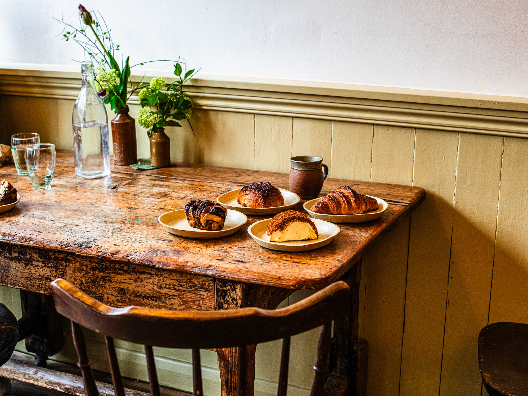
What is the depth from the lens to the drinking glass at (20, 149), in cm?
146.5
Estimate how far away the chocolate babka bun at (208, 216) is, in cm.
103.7
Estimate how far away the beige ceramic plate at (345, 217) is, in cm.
111.5
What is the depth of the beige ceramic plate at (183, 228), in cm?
108.8
